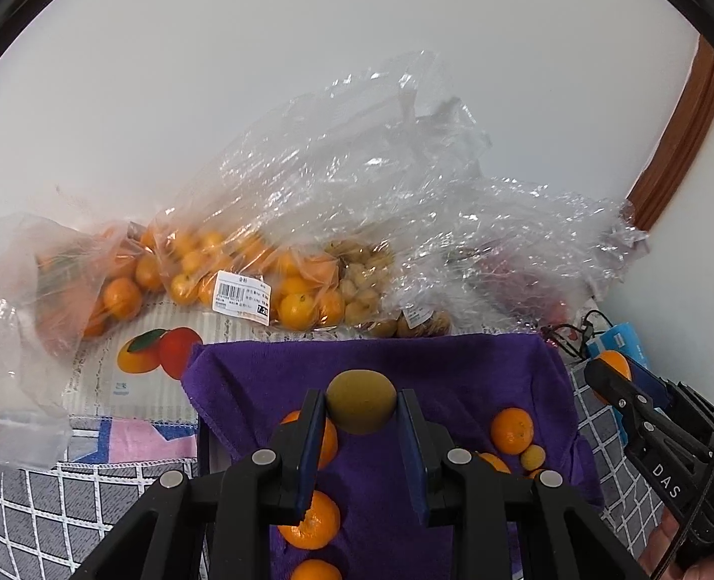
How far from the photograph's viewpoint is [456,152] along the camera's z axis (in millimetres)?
258

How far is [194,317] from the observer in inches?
10.10

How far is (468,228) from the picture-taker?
248mm

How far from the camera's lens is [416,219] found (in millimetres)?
263

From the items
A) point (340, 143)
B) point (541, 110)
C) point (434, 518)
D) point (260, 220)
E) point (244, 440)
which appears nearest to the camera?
point (434, 518)

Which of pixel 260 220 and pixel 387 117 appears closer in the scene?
pixel 387 117

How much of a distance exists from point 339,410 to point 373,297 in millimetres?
173

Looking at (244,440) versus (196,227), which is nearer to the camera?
(244,440)

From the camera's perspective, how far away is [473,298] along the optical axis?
0.980 feet

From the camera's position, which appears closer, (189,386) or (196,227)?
(189,386)

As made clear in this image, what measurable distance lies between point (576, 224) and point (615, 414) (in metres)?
0.28

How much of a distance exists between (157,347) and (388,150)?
0.26m

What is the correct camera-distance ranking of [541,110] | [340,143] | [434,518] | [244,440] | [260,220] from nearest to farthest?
[434,518]
[244,440]
[340,143]
[260,220]
[541,110]

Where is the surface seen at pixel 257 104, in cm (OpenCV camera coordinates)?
(-8.7, -16.5, 22.7)

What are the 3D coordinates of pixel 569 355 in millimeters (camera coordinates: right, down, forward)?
(273, 77, 324)

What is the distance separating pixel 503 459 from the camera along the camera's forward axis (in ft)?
0.72

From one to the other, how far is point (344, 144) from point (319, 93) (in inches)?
2.18

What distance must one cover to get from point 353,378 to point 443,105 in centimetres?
28.0

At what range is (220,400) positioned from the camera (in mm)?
185

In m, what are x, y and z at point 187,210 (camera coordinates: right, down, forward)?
(-0.145, -0.071, 0.232)

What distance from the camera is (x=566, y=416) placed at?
237 millimetres

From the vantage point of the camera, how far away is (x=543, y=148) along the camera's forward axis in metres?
0.32

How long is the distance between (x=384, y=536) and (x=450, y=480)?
0.16 m
